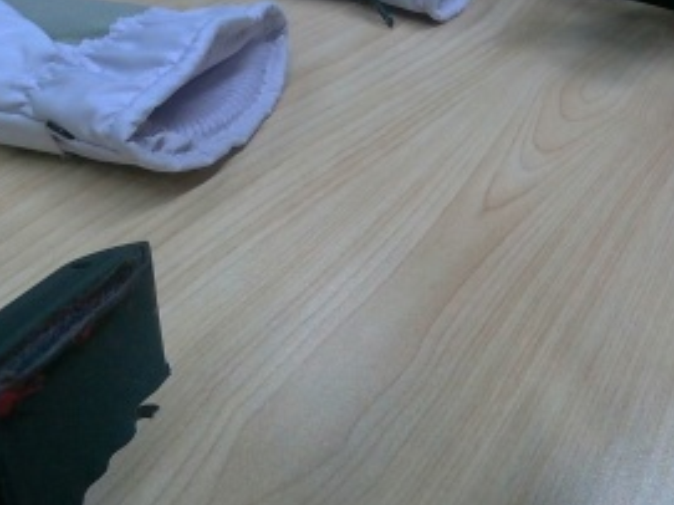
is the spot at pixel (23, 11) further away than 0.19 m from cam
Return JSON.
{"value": true}
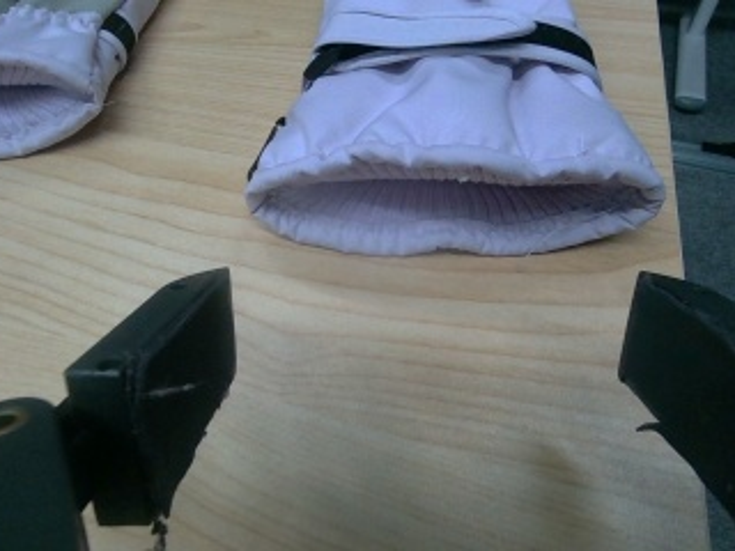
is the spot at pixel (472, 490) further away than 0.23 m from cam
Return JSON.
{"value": false}
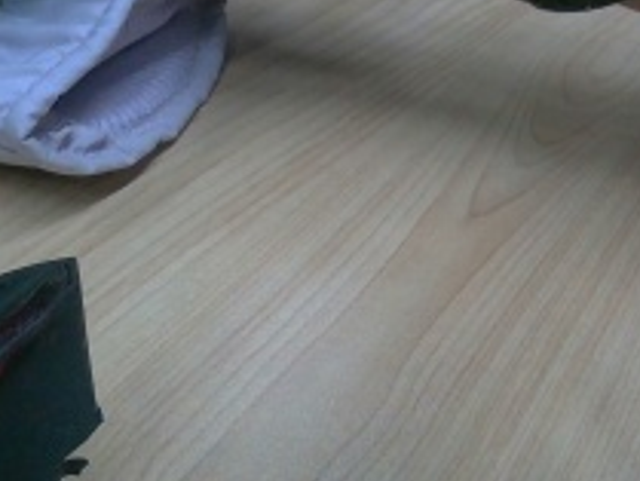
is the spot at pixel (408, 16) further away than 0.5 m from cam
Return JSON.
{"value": false}
